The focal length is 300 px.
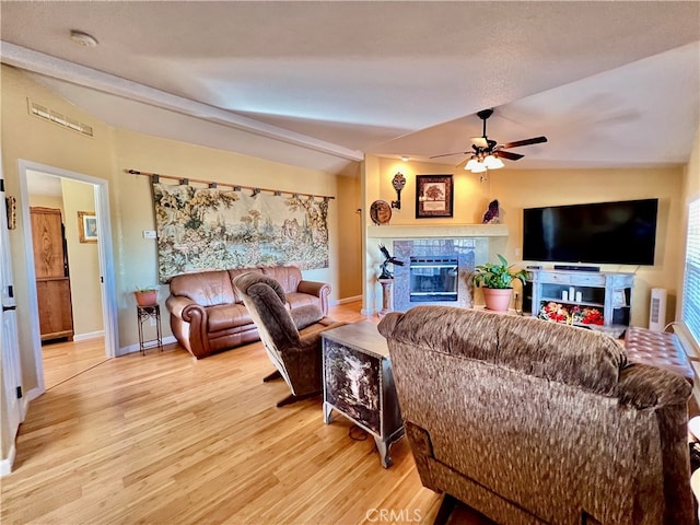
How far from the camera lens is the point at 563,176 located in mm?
4730

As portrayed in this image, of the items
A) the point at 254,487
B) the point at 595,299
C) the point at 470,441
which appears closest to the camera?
the point at 470,441

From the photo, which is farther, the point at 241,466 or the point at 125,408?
the point at 125,408

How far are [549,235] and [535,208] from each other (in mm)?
499

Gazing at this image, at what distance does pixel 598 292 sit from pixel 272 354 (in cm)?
482

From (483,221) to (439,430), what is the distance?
15.6 ft

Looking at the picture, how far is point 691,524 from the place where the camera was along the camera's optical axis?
84 cm

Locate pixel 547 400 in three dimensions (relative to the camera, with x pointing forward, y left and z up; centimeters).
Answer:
(89, -58, -41)

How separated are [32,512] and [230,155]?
4.10 metres

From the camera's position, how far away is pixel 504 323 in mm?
935

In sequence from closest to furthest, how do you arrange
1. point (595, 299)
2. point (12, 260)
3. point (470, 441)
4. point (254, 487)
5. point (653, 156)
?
1. point (470, 441)
2. point (254, 487)
3. point (12, 260)
4. point (653, 156)
5. point (595, 299)

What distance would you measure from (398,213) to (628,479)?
4895 millimetres

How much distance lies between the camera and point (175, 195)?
13.0ft

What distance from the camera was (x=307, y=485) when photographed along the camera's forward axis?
1.65 meters

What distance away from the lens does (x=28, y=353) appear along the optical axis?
2.53 meters

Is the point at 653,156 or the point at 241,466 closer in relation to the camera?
the point at 241,466

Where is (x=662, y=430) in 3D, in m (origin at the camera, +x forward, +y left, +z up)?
(0.74, -0.77, -0.41)

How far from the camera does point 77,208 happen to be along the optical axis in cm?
393

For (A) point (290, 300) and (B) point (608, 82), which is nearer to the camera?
(B) point (608, 82)

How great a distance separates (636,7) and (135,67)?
3.36 meters

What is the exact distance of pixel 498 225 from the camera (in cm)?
511

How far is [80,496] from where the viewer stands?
5.25 ft

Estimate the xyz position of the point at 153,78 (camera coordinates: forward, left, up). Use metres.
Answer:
(2.62, 1.70, 1.60)
